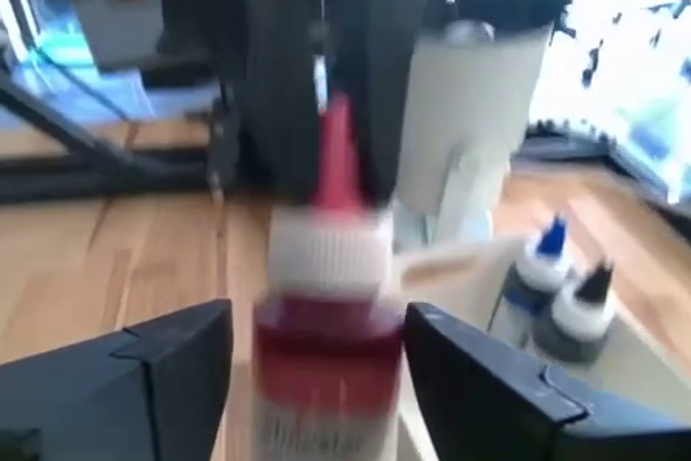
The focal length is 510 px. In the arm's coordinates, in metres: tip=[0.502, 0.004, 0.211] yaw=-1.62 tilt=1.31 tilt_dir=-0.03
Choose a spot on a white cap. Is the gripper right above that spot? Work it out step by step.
White cap: at (326, 250)
Going straight down, the gripper lands at: (326, 321)
Gap right in the image ≈ 0.001 m
Gap up in the image ≈ 0.004 m
Image right, in the arm's axes = (cos(yaw), sin(yaw)) = (cos(-1.62), sin(-1.62)) = (-0.049, -0.999)
Image up, in the arm's axes = (-sin(yaw), cos(yaw)) = (0.999, -0.049)
Move = gap right × image right + gap up × image up = 0.001 × (-0.049, -0.999) + 0.004 × (0.999, -0.049) = (0.004, -0.001) m
Target = tip + move = (0.502, 0.004) + (0.004, -0.001) = (0.506, 0.003) m
Length of the move = √(0.004² + (-0.001)²) = 0.004 m
Lined up (within 0.02 m)? 0.004 < 0.02, so yes
